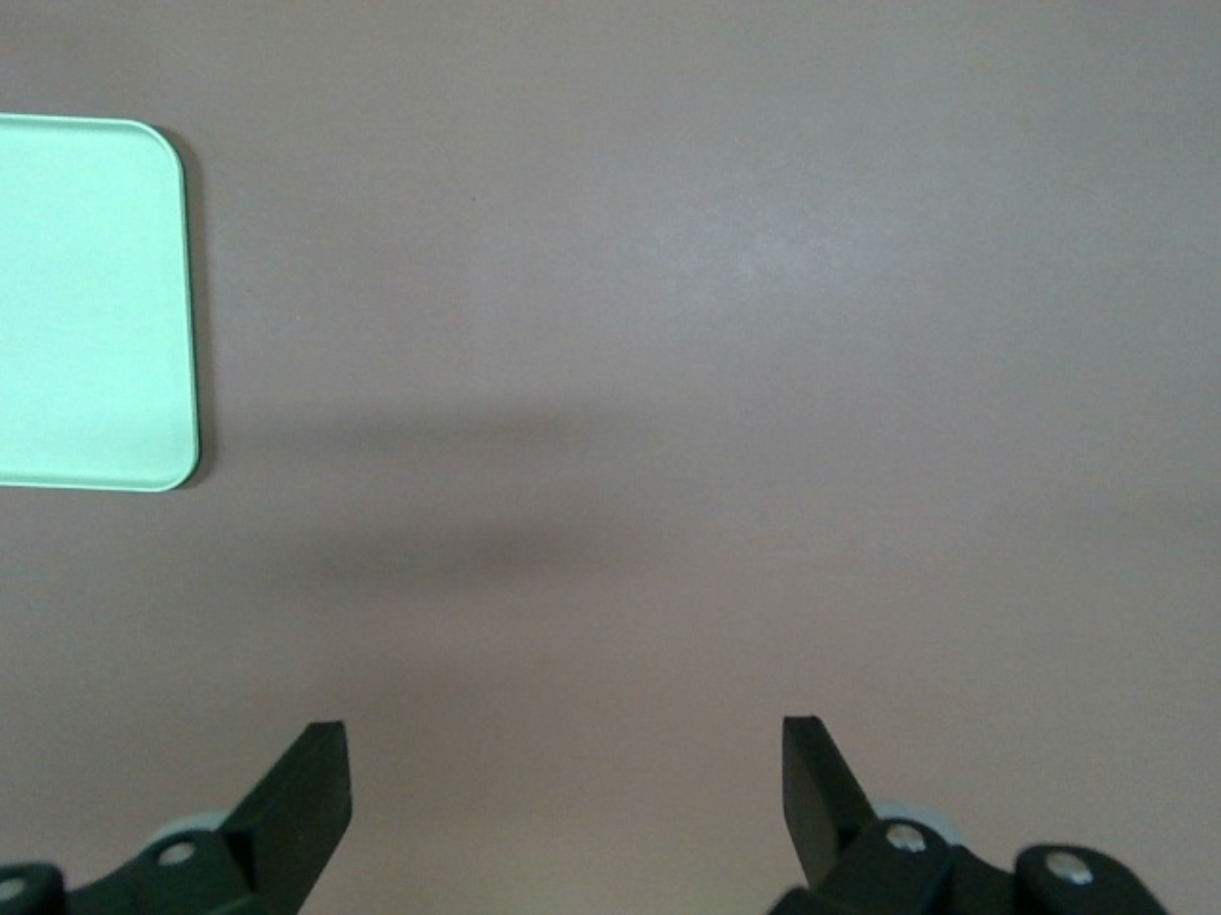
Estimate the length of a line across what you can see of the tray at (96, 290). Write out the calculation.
Real size: about 26.8 cm
Edges: (99, 121), (99, 488)
Size in pixels = 488 - 121 = 367 px
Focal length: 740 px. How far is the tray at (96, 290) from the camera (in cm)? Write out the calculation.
Depth = focal length * real size / size in pixels = 740 * 26.8 / 367 = 54.0 cm
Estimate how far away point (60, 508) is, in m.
0.57
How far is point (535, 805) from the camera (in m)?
0.61
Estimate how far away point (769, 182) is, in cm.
51.7
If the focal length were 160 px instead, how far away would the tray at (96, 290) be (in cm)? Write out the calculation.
Depth = focal length * real size / size in pixels = 160 * 26.8 / 367 = 11.7 cm
